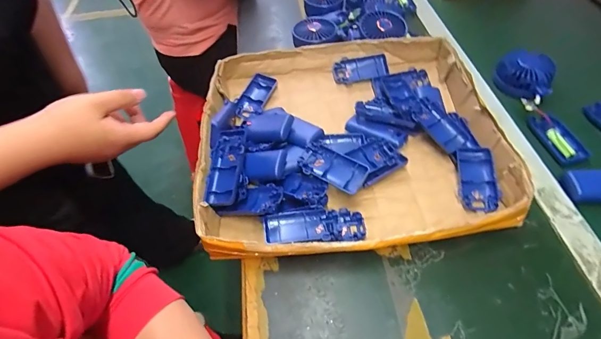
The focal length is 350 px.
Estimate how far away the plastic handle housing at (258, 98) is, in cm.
59.5
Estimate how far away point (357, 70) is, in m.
0.612
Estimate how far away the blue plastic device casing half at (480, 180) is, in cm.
47.0
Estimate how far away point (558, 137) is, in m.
0.515
